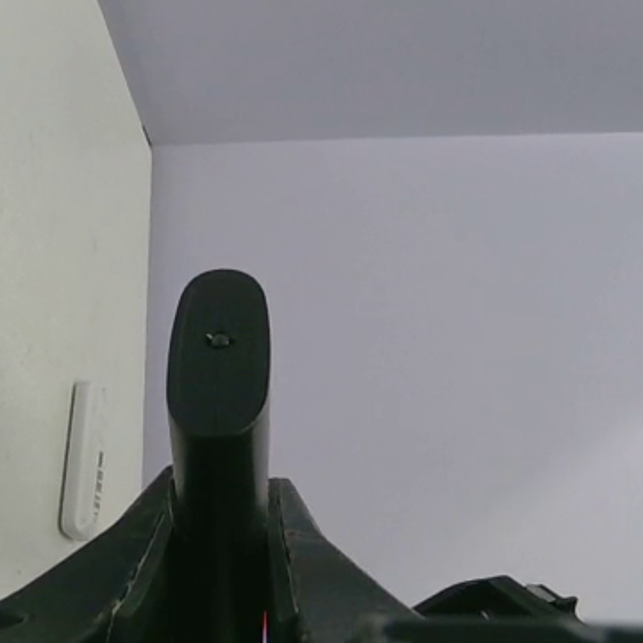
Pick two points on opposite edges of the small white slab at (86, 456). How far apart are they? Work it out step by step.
Physical size: about 13.6 cm
Edge pixels: (77, 540), (94, 382)
Size in pixels = sqrt((94 - 77)^2 + (540 - 382)^2) = 159 px
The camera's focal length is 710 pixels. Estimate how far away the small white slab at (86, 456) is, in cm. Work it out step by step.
Distance = focal length * physical size / size in pixels = 710 * 13.6 / 159 = 60.7 cm
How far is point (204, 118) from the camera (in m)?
0.94
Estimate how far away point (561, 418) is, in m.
0.88
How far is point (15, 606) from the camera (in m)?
0.08
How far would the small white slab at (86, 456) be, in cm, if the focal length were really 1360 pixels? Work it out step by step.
Distance = focal length * physical size / size in pixels = 1360 * 13.6 / 159 = 116.3 cm
